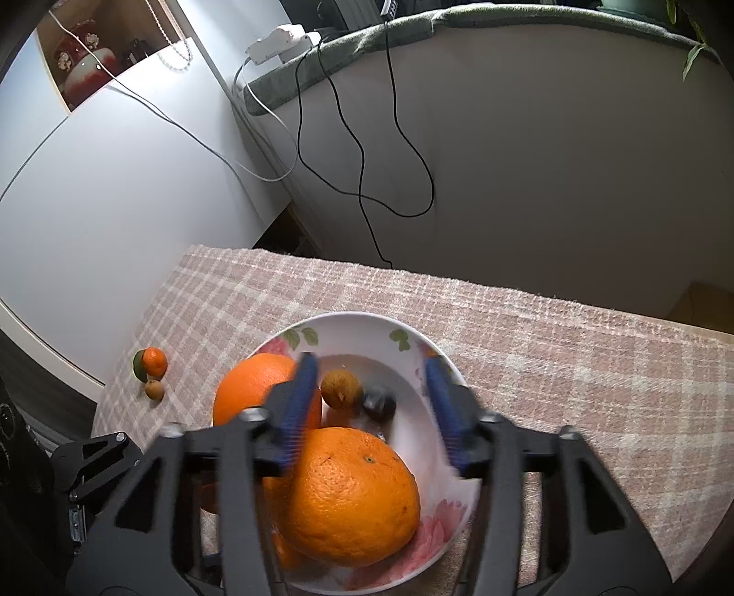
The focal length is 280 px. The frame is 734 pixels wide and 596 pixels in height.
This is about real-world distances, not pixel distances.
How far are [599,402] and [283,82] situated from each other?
59.5 cm

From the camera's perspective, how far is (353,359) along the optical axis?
7.10 inches

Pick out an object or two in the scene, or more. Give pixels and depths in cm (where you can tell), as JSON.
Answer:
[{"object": "white floral plate", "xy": [436, 441]}, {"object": "dark fruit", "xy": [380, 402], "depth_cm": 15.5}, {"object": "brownish fruit", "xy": [341, 389], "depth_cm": 16.2}, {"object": "small orange-green fruit", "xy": [150, 361], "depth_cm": 26.1}, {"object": "tiny tan fruit", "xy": [155, 390], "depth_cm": 24.6}]

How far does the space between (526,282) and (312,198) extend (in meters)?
0.524

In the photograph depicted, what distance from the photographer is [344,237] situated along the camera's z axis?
2.332 feet

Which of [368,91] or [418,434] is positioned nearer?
[418,434]

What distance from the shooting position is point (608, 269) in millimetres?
396

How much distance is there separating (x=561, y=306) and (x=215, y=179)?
2.054 ft

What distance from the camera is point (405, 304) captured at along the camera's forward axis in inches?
8.53

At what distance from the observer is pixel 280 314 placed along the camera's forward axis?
25.9 cm

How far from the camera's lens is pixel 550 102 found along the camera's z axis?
25.0cm

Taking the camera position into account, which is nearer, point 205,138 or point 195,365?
point 195,365

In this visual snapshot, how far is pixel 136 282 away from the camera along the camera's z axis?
398 millimetres

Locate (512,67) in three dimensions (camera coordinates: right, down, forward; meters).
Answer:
(0.183, -0.283, 0.240)

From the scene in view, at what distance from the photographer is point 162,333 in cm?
32.8

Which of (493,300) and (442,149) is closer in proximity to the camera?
(493,300)

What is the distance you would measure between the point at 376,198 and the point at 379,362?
0.434m

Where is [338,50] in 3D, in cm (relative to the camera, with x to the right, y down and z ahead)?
(-4.6, -36.2, 31.2)
